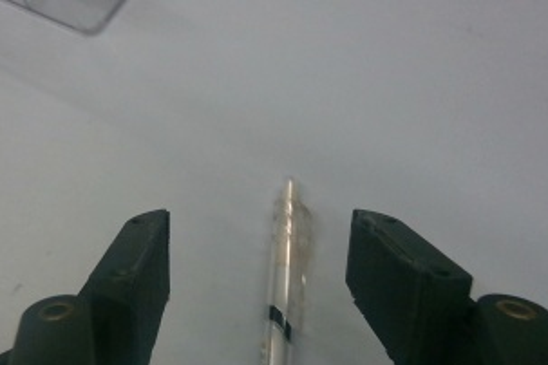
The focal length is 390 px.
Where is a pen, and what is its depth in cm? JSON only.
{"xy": [292, 214], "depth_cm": 16.6}
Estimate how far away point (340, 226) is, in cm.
16.3
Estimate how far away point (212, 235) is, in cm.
16.5
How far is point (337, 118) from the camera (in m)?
0.18
